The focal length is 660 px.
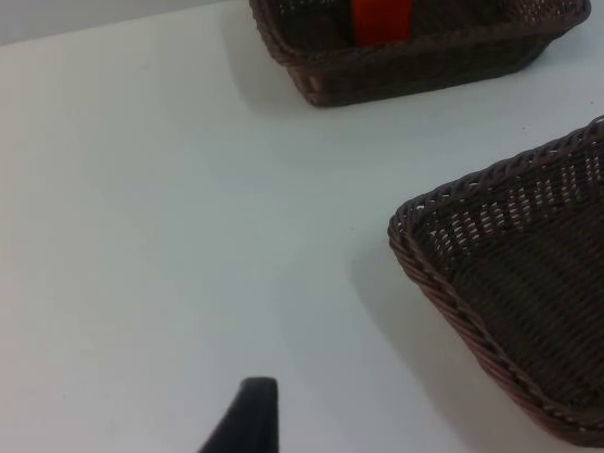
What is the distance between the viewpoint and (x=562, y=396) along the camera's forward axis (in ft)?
1.36

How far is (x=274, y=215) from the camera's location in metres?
0.54

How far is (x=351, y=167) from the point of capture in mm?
570

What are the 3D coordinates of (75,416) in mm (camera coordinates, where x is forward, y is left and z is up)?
(424, 145, -122)

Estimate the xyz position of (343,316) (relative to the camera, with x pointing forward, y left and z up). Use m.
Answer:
(0.469, -0.029, -0.064)

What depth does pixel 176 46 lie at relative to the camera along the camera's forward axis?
696mm

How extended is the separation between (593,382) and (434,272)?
122 millimetres

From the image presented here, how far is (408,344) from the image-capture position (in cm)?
45.4

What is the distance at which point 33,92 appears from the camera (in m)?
0.65

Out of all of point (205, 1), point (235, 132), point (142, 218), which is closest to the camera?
point (142, 218)

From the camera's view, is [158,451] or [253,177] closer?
[158,451]

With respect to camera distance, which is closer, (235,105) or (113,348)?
(113,348)

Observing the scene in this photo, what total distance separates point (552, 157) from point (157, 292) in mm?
302

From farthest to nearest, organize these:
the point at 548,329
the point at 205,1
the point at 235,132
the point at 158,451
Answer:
the point at 205,1, the point at 235,132, the point at 548,329, the point at 158,451

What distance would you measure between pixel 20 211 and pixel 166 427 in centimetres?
23.7

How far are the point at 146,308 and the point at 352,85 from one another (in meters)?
0.27

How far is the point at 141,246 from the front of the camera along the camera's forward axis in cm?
51.7

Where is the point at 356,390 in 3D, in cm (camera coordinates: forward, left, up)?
(43.1, -3.5, -10.7)

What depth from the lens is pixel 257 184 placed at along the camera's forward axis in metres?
0.56

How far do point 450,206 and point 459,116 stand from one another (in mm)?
177

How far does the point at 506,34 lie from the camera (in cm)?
57.9

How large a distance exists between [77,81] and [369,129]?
0.959 ft

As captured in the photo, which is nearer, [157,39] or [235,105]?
[235,105]
